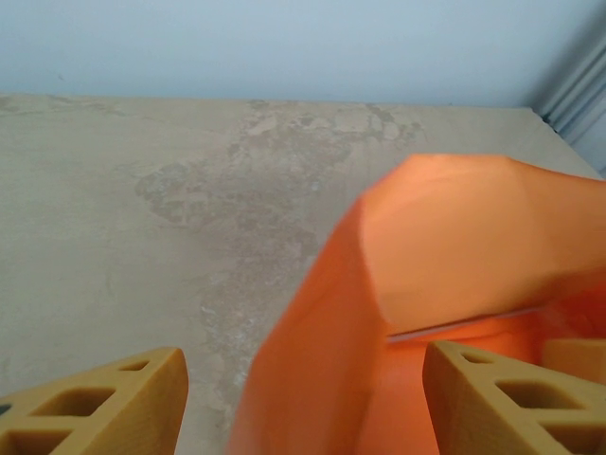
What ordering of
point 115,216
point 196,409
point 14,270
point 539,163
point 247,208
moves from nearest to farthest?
point 196,409 → point 14,270 → point 115,216 → point 247,208 → point 539,163

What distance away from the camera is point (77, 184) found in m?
0.327

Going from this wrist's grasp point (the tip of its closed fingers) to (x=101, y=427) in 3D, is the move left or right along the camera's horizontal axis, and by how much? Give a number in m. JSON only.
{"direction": "left", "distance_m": 0.032}

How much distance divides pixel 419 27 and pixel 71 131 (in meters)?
0.472

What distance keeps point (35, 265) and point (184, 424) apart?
161mm

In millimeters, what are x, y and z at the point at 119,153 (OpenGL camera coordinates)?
(-177, 71, -362)

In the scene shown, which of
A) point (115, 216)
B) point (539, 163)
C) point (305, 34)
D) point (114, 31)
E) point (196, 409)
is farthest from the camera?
point (539, 163)

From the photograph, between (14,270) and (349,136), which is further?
(349,136)

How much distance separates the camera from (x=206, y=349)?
26.4 cm

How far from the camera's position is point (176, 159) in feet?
1.230

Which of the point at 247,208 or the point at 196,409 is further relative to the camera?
the point at 247,208

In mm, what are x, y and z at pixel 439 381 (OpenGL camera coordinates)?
(33, -36, -85)

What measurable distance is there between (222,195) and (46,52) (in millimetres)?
267

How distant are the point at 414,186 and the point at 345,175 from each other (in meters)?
0.315

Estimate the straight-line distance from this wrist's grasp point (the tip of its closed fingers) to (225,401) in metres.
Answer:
0.180

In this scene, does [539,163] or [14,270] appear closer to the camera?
[14,270]

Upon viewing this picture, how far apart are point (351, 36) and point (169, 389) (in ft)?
1.710

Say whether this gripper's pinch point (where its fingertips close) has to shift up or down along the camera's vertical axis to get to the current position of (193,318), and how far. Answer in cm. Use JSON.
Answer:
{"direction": "down", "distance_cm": 3.6}

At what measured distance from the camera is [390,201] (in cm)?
10.5

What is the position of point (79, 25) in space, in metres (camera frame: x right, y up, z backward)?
(-0.238, 0.216, -0.394)

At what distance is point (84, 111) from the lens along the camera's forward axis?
38.7 centimetres

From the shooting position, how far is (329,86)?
0.553m

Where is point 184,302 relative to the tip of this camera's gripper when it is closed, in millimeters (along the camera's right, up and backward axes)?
(-89, -25, -188)

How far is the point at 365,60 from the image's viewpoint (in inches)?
21.17

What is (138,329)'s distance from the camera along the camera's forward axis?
0.858 ft

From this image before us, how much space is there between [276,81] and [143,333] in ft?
1.272

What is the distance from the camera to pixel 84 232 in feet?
0.981
